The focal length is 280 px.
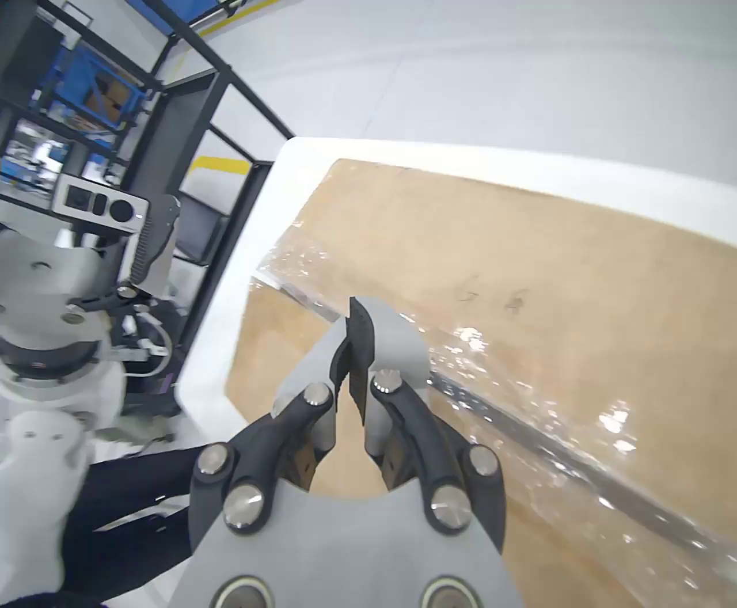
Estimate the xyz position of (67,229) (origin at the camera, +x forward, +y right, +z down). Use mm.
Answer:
(197, -220, -55)

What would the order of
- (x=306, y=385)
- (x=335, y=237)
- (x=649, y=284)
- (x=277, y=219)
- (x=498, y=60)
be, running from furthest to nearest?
(x=498, y=60) > (x=277, y=219) > (x=335, y=237) > (x=649, y=284) > (x=306, y=385)

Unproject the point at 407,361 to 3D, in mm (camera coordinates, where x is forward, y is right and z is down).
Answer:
(88, 15, 19)

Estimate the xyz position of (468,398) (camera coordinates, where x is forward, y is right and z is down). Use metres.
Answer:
(0.142, 0.056, 0.051)

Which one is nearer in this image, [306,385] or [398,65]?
[306,385]

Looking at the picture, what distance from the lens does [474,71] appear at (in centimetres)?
111.1

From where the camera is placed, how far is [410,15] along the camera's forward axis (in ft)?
4.461

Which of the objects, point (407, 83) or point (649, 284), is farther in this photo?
point (407, 83)

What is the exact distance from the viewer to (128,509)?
722 mm

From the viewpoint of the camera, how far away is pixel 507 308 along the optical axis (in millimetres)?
144

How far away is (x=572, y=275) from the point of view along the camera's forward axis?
0.134 meters

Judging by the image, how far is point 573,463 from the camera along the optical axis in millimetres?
115

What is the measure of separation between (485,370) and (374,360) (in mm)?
83

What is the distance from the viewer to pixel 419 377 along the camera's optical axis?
0.086 metres

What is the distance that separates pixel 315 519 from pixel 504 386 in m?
0.114

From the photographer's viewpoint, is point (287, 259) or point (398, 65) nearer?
point (287, 259)

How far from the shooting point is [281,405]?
8.2cm

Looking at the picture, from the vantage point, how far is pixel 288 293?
0.218m

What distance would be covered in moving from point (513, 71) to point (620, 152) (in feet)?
1.801

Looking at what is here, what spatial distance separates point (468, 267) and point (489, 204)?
0.043 m

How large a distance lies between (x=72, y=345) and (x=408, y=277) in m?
0.231

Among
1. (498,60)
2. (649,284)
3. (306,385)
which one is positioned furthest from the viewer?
(498,60)

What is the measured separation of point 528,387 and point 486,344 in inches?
1.08
